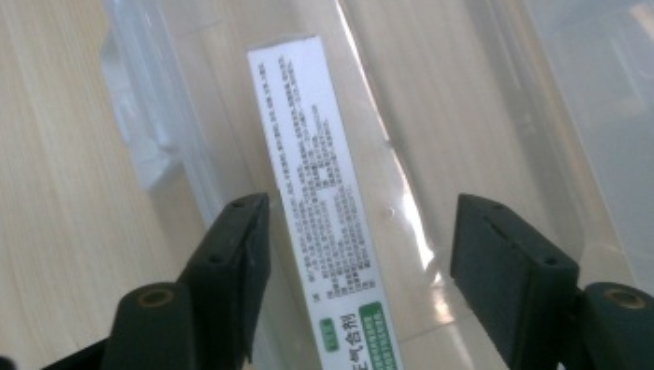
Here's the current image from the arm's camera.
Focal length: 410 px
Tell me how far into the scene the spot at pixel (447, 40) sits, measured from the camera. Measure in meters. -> about 0.251 m
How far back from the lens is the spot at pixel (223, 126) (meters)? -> about 0.243 m
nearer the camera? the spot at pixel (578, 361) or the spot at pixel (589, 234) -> the spot at pixel (578, 361)
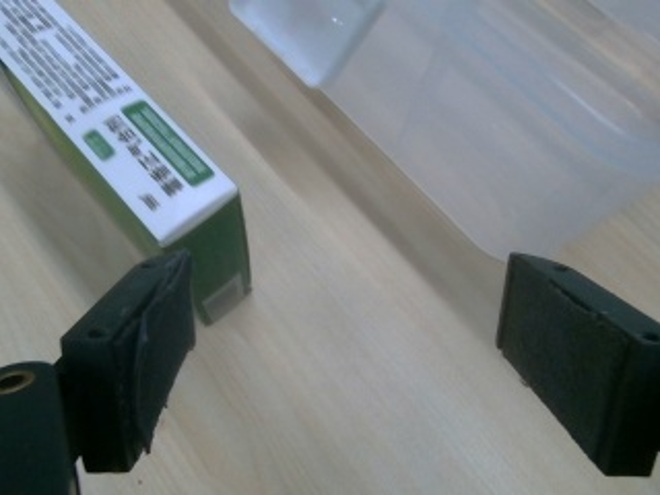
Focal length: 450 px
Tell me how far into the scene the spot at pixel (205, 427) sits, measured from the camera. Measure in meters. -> about 0.185 m
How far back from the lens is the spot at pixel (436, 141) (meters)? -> about 0.230 m
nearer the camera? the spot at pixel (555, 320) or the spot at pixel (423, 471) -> the spot at pixel (555, 320)
